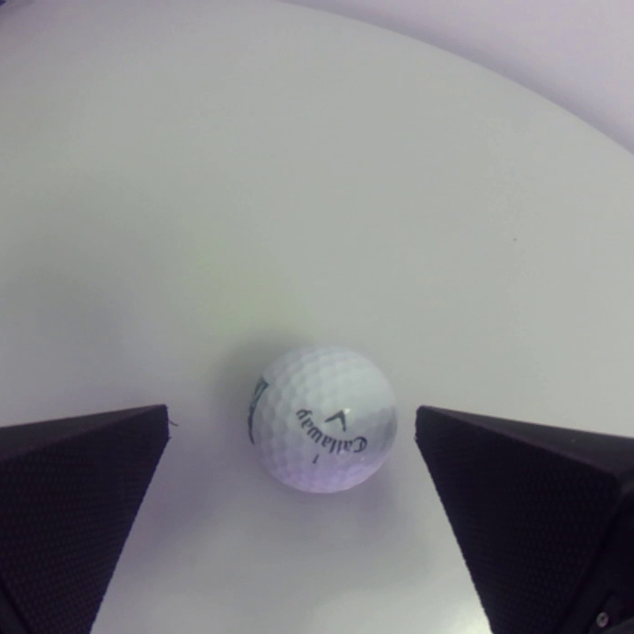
width of the white golf ball = 3.9 centimeters
